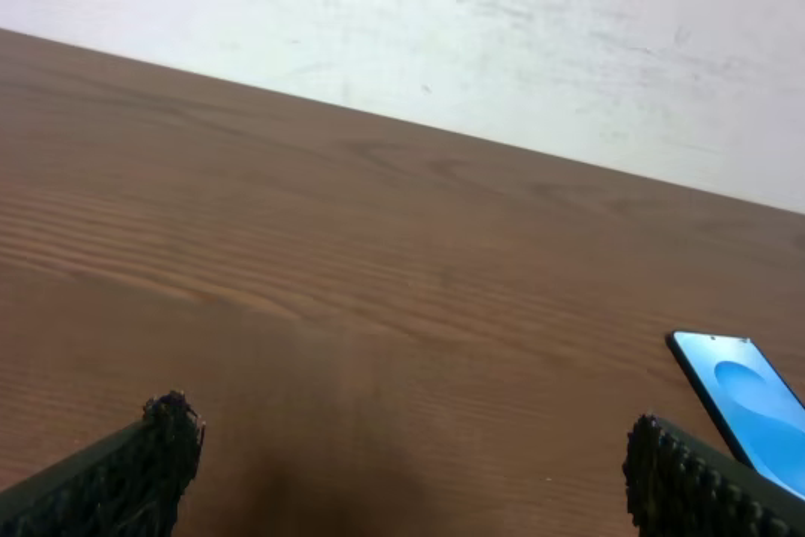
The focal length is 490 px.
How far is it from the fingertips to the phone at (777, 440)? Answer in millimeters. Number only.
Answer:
318
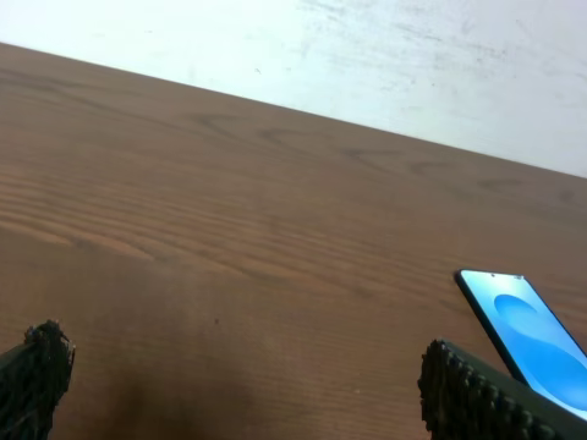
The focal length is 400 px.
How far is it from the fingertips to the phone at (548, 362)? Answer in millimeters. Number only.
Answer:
318
